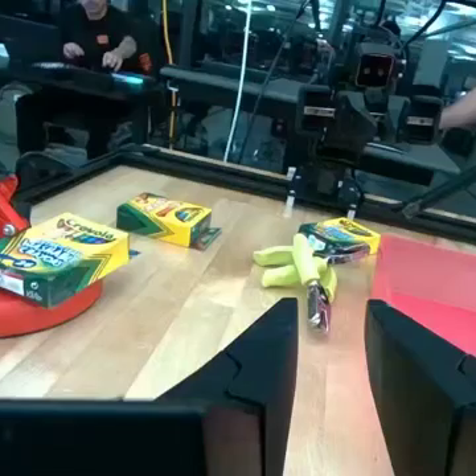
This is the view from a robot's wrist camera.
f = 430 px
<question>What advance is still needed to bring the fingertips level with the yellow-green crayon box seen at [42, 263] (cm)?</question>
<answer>~21.0 centimeters.</answer>
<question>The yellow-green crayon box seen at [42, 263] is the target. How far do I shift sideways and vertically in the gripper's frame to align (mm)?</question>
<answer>Left 204 millimeters; down 74 millimeters.</answer>
